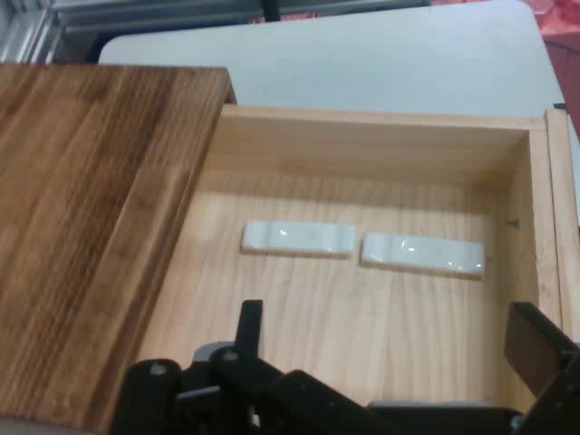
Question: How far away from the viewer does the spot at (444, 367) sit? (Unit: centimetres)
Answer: 47.4 centimetres.

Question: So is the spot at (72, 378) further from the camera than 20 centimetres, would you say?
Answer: Yes.

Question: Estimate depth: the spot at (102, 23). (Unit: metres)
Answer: 0.860 metres.

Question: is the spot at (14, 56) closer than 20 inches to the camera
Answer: No.

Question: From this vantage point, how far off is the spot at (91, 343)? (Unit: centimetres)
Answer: 39.9 centimetres.

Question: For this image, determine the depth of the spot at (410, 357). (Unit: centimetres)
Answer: 48.2 centimetres.

